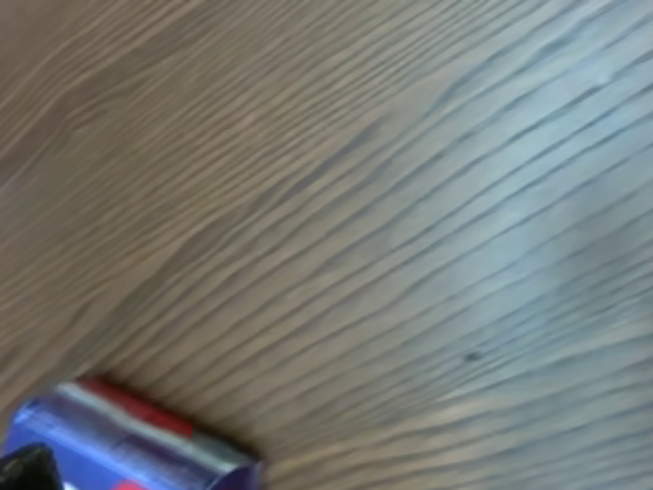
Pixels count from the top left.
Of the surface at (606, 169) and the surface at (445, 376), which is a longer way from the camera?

surface at (445, 376)

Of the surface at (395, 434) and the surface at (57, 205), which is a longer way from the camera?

surface at (57, 205)

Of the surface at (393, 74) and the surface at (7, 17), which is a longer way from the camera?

surface at (7, 17)

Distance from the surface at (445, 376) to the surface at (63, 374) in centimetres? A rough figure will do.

23

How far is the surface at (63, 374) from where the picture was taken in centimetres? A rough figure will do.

40

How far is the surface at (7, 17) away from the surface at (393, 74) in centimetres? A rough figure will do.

23

